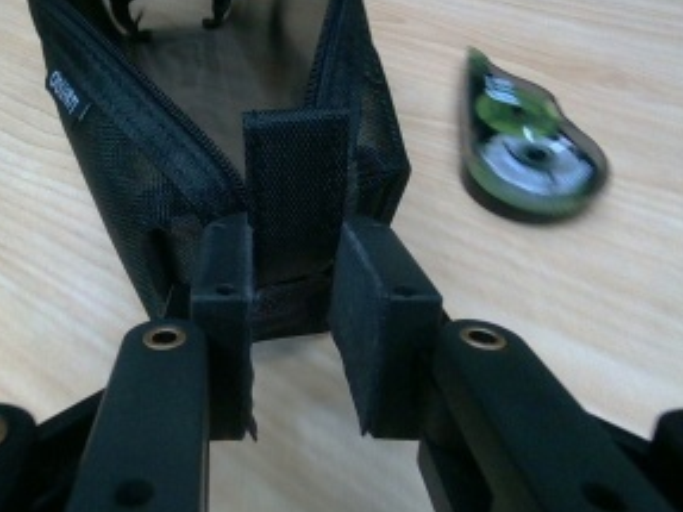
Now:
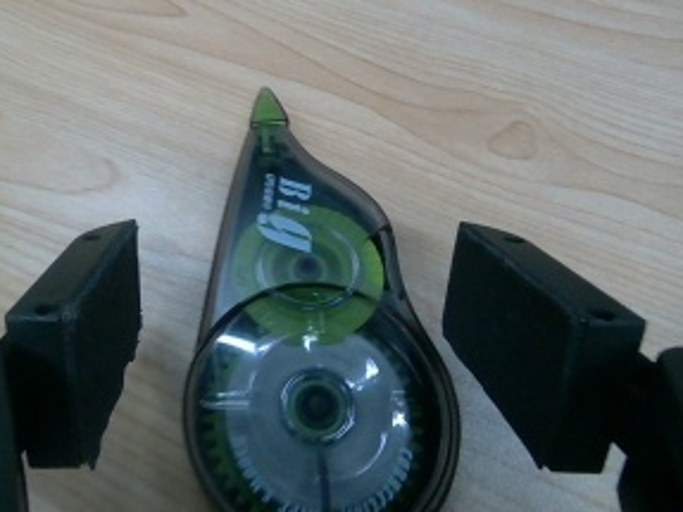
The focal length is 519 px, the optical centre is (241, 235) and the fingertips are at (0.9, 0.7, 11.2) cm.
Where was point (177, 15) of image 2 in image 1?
[400, 22]
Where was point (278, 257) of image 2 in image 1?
[501, 107]
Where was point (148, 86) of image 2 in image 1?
[394, 52]
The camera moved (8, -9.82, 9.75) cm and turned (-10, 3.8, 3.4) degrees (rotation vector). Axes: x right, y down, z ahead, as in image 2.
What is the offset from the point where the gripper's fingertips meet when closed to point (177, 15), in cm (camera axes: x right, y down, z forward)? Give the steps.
Match in image 1: (400, 22)
Lens distortion: small
Corrected for the turn = (400, 22) rotated by (10, -3.8, -3.4) degrees = (360, -97)
Parallax in x = 360 - 177 = 183 px
Pixels from centre = 360 - 241 = 119 px
Depth = (focal length * move right - pixels from centre * move ahead) / parallax = (519 * 8 - 119 * 9.75) / 183 = (4152 - 1160.25) / 183 = 2991.75 / 183 = 16.3 cm
Right of the camera = (x - centre x) * depth / focal length = (177 - 241) * 16.3 / 519 = -2.0 cm
Down from the camera = (y - centre y) * depth / focal length = (15 - 235) * 16.3 / 519 = -6.9 cm
From the fingertips = (right, down, depth) - fingertips = (-2.0, -6.9, 16.3) - (0.9, 0.7, 11.2) = (-2.9, -7.6, 5.1) cm
Between the fingers? no
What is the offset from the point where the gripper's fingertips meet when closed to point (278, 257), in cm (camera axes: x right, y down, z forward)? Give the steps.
Match in image 1: (501, 107)
Lens distortion: small
Corrected for the turn = (501, 107) rotated by (10, -3.8, -3.4) degrees = (463, -4)
Parallax in y = -4 - 257 = -261 px
Pixels from centre = -4 - 235 = -239 px
Depth = (focal length * move down - pixels from centre * move ahead) / parallax = (519 * (-9.82) - (-239) * 9.75) / (-261) = (-5096.58 - (-2330.25)) / (-261) = -2766.33 / (-261) = 10.6 cm
Right of the camera = (x - centre x) * depth / focal length = (278 - 241) * 10.6 / 519 = 0.8 cm
Down from the camera = (y - centre y) * depth / focal length = (257 - 235) * 10.6 / 519 = 0.4 cm
From the fingertips = (right, down, depth) - fingertips = (0.8, 0.4, 10.6) - (0.9, 0.7, 11.2) = (-0.1, -0.3, -0.6) cm
Between the fingers? yes
